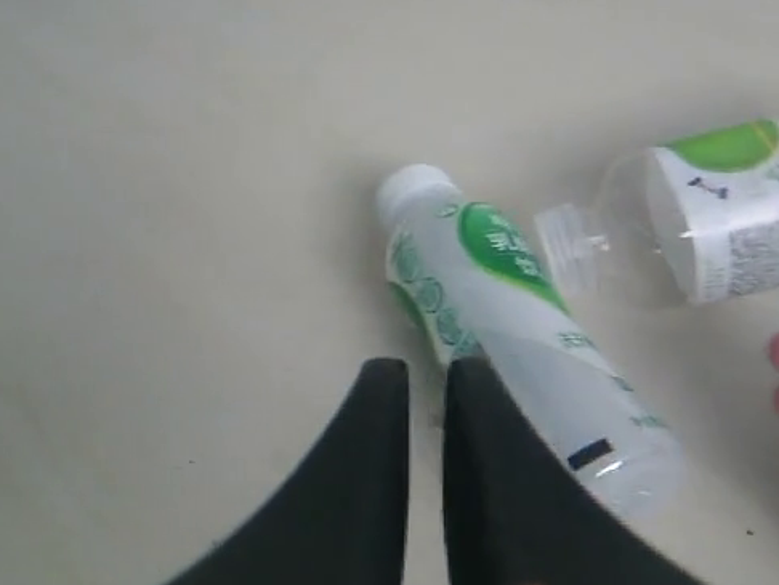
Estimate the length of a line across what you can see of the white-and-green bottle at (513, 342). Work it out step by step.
Real span ≈ 18.4 cm
Edges: (390, 176), (639, 511)
Apparent span = √((639 - 390)² + (511 - 176)²) = 417 px
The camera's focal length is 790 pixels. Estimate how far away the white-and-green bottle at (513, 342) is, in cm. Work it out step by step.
Distance from the camera = focal length × real span / apparent span = 790 × 18.4 / 417 = 34.9 cm
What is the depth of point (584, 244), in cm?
34.3
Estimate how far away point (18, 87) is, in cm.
59.9
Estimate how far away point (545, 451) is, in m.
0.090
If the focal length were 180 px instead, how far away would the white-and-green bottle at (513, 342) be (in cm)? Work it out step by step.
Distance from the camera = focal length × real span / apparent span = 180 × 18.4 / 417 = 7.9 cm
